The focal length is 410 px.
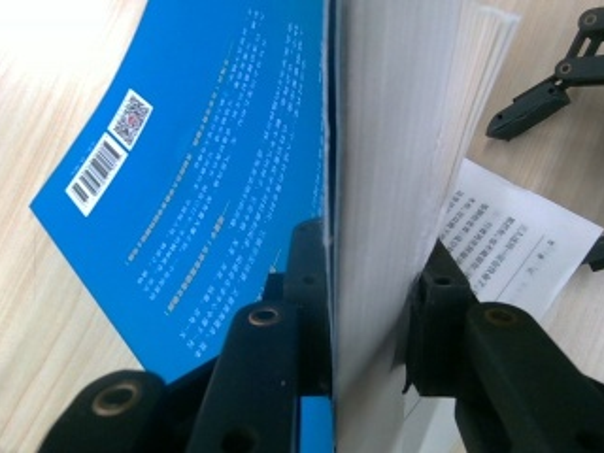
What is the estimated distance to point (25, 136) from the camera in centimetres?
28.3

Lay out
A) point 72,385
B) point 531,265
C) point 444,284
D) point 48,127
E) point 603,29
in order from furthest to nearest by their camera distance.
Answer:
point 48,127
point 72,385
point 531,265
point 603,29
point 444,284

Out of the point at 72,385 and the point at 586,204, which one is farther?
the point at 72,385

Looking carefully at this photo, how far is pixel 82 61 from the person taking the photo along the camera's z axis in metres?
0.284

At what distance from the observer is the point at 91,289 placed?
252 mm

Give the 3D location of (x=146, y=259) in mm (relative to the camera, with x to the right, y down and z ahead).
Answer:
(-92, 20, 246)

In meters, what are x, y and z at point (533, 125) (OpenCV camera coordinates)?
(0.129, -0.056, 0.222)

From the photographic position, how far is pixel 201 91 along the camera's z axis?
0.256 m

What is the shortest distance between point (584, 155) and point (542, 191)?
32mm

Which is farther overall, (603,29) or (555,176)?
(555,176)

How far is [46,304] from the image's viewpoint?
10.39 inches

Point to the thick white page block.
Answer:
[382, 170]

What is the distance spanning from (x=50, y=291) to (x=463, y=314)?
26.8 centimetres

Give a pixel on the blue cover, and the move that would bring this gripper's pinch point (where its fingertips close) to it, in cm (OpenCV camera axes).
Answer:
(204,161), offset (-7.3, -4.7, 13.6)

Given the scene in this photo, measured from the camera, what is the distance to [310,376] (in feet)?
0.258

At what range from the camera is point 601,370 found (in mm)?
212

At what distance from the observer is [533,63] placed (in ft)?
0.786

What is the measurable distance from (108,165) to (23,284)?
0.311 ft

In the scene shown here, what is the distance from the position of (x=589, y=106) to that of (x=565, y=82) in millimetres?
50
